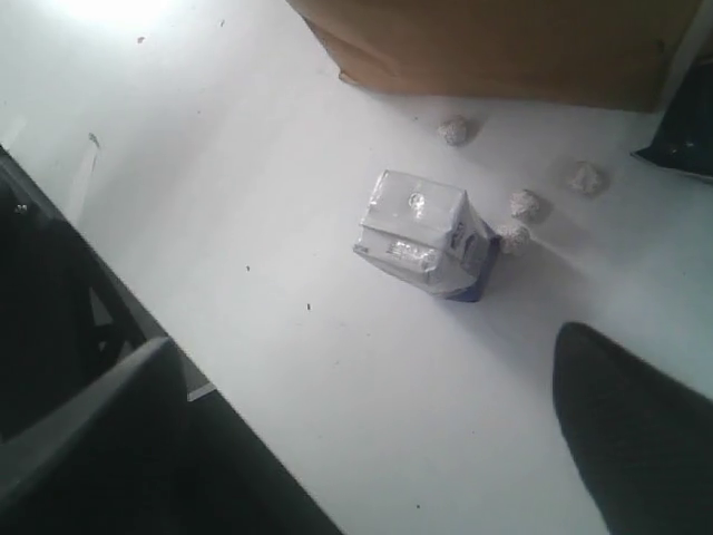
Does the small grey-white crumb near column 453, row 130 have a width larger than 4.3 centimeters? No.
